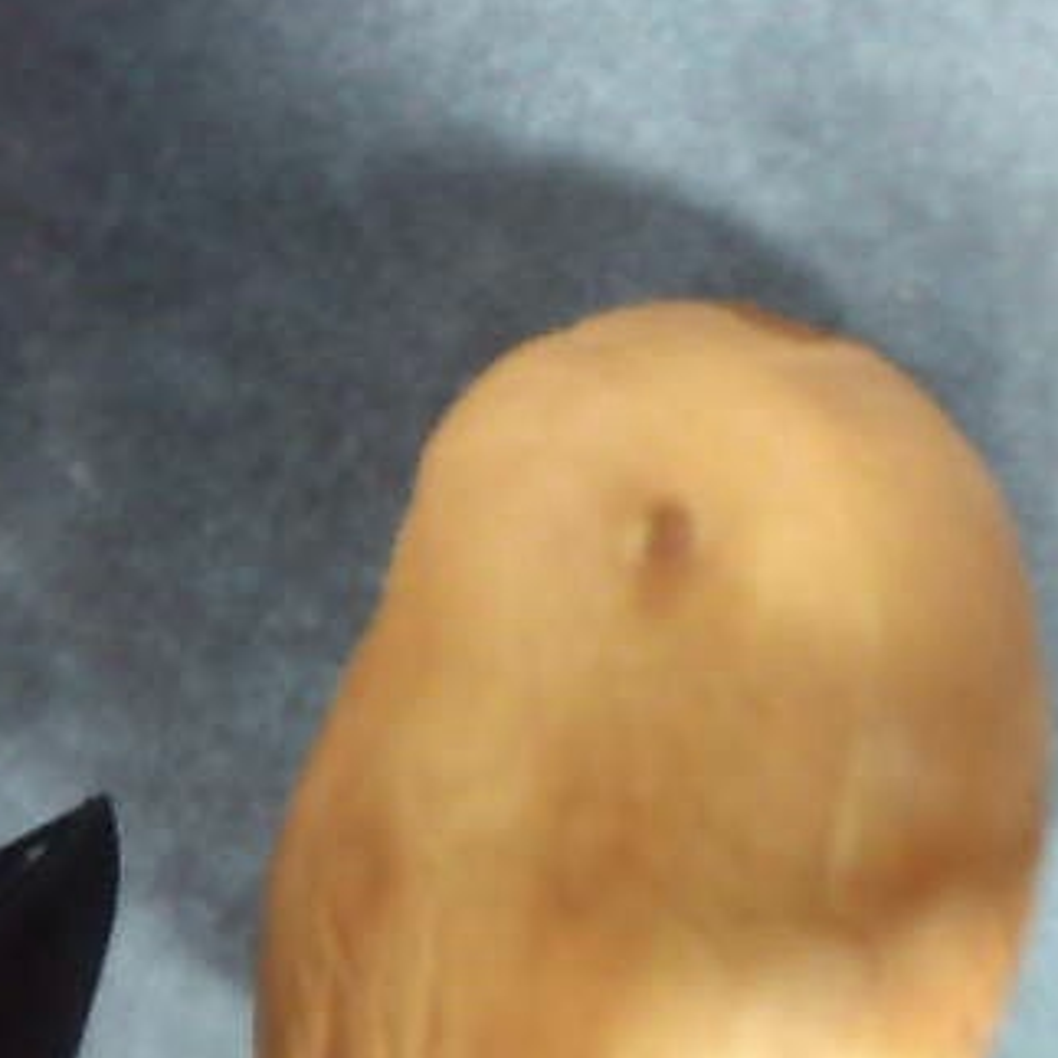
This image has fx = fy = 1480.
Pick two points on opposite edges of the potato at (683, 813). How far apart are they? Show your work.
Real size ≈ 5.7 cm
Edge pixels: (286, 813), (1046, 813)
Size in pixels = 1046 − 286 = 760 px
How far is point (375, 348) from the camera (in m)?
0.14
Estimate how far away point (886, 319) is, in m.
0.14
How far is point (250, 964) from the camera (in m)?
0.16
